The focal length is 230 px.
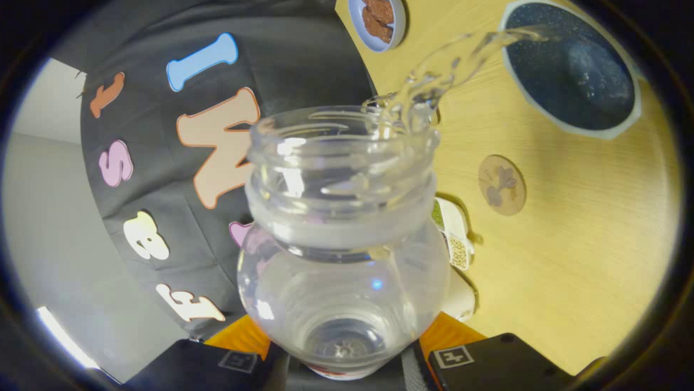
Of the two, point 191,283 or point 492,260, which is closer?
point 492,260

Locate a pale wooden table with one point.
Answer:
[569, 253]

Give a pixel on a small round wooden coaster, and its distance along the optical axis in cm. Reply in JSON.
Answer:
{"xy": [501, 185], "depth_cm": 24.3}

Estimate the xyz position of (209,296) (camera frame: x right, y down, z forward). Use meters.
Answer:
(-0.596, 0.491, 0.783)

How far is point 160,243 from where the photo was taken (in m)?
0.692

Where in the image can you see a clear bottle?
(342, 239)

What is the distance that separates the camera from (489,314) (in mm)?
330

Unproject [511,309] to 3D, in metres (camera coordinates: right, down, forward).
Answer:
(0.266, 0.205, 0.257)

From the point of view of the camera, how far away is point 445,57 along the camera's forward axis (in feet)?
0.784

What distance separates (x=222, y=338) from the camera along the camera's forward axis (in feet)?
0.232

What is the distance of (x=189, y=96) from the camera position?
0.596 m

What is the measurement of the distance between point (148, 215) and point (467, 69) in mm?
1059

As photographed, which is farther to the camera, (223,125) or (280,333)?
(223,125)

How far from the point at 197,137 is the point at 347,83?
0.519 metres

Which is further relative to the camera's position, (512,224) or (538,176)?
(512,224)

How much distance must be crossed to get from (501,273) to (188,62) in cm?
111.3

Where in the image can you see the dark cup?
(572,69)

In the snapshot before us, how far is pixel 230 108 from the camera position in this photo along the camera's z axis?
2.060 ft

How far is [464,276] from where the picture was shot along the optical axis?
0.410 meters

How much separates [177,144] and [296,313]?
0.833 m

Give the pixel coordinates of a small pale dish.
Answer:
(376, 14)

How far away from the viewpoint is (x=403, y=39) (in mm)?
301
